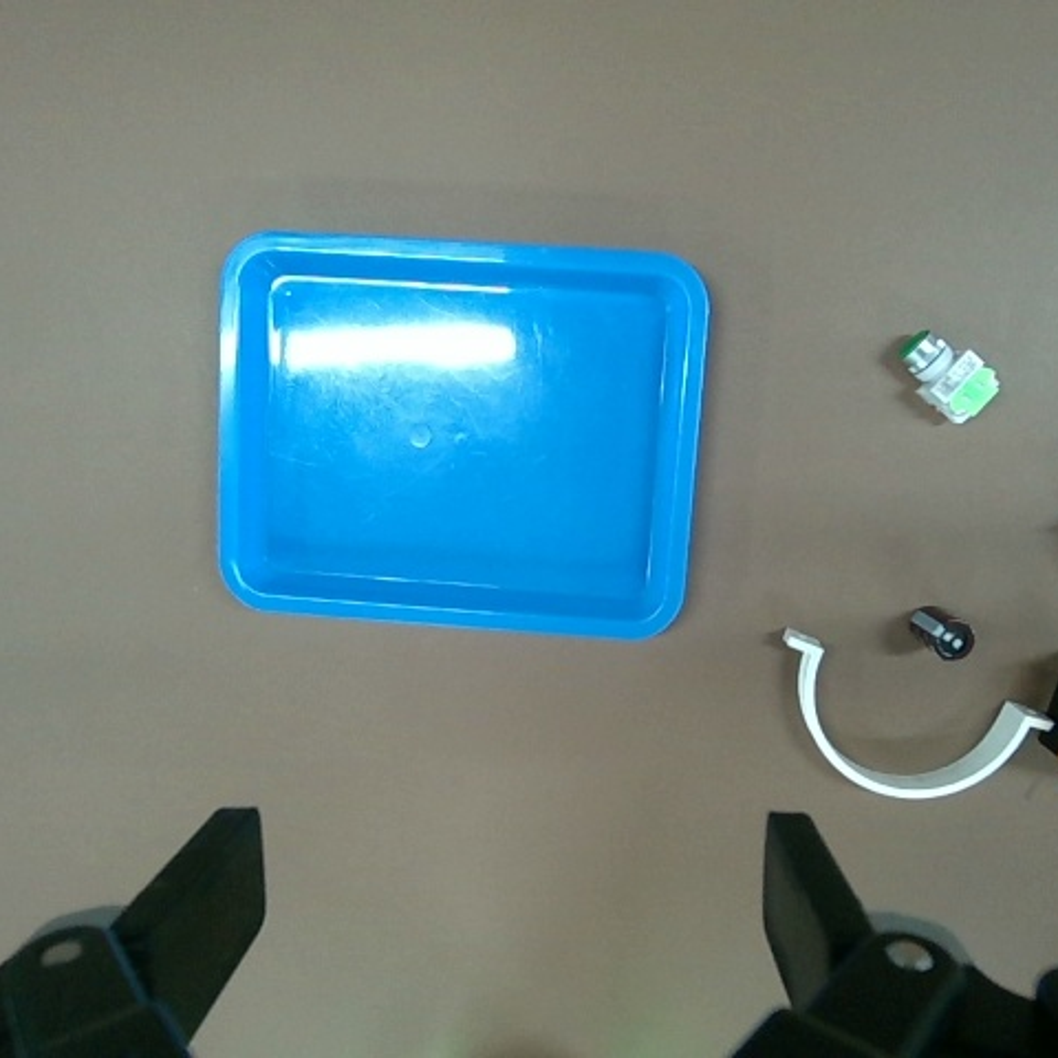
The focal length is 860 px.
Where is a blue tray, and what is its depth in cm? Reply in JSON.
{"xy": [459, 419], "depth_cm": 61.4}
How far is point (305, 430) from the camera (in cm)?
62.1
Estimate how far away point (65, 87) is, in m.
0.595
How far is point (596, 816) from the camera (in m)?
0.654
